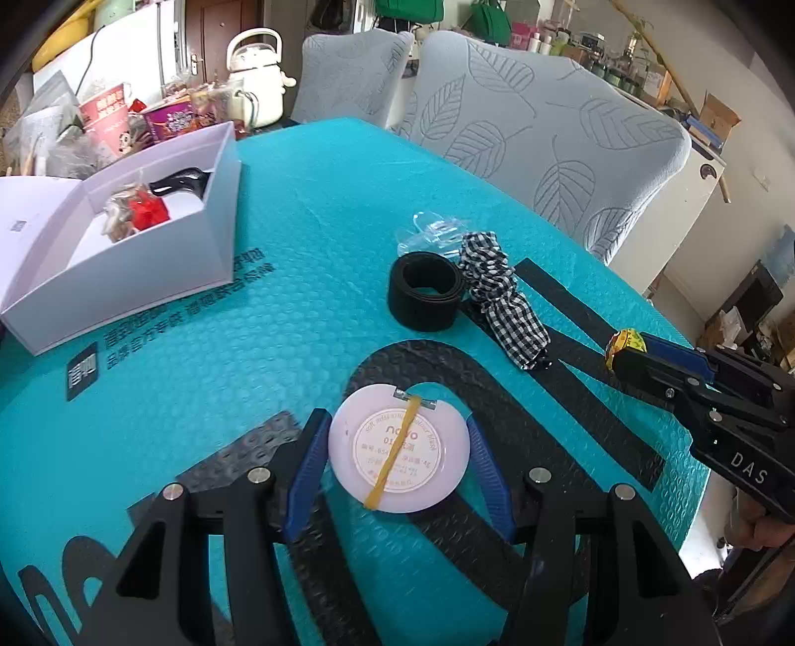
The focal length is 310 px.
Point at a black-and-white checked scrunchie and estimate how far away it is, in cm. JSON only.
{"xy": [502, 297], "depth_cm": 16.2}
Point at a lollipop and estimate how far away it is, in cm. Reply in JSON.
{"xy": [624, 342], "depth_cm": 13.2}
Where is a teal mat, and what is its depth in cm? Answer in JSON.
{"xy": [297, 223], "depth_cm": 21.7}
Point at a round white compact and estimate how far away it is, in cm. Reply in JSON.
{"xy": [442, 455], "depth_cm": 10.8}
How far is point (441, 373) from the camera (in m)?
0.155
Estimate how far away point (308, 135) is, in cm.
32.4
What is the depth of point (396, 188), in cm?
26.0
